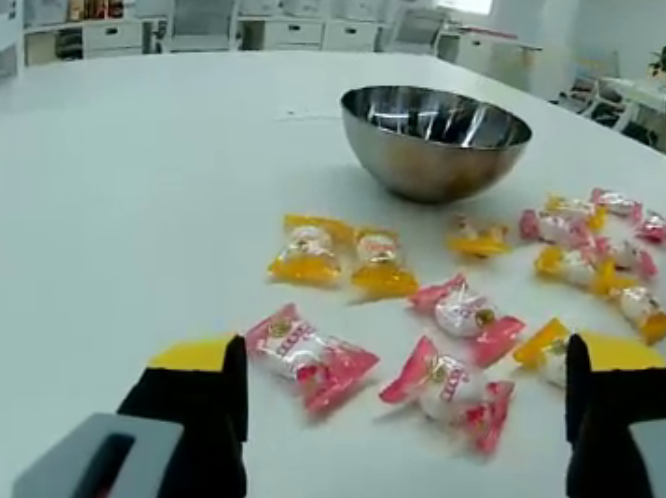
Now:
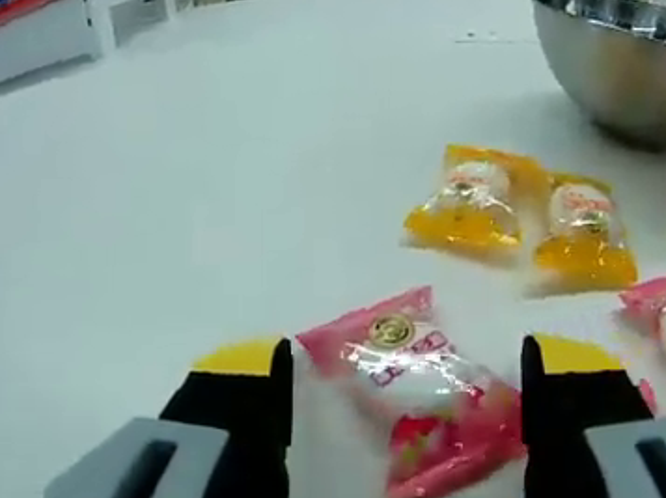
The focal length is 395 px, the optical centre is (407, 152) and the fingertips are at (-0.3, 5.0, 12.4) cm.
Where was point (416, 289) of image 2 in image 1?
[286, 305]
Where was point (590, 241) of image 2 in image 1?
[383, 269]
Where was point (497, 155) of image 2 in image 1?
[319, 221]
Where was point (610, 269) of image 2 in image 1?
[399, 284]
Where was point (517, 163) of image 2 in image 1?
[334, 225]
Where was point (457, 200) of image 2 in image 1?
[300, 252]
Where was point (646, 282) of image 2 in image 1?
[424, 289]
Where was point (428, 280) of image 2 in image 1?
[291, 300]
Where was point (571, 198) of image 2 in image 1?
[370, 244]
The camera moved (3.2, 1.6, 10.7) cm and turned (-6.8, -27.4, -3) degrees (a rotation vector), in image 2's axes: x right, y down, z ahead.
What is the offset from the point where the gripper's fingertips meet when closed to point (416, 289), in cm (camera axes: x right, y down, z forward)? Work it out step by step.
In image 1: (286, 305)
Lens distortion: too large to triangulate
Depth by eye ≈ 13.7 cm
Right of the camera ≈ 0.3 cm
Down from the camera ≈ 5.0 cm
From the fingertips = (right, down, depth) - fingertips = (0.3, 5.0, 13.7) - (-0.3, 5.0, 12.4) = (0.6, 0.0, 1.3) cm
Between the fingers? maybe
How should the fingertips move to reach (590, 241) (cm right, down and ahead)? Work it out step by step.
In image 1: (383, 269)
Lens distortion: too large to triangulate
Depth by eye ≈ 15.1 cm
Right of the camera ≈ 7.7 cm
Down from the camera ≈ 3.8 cm
From the fingertips = (right, down, depth) - fingertips = (7.7, 3.8, 15.1) - (-0.3, 5.0, 12.4) = (8.0, -1.2, 2.7) cm
Between the fingers? no
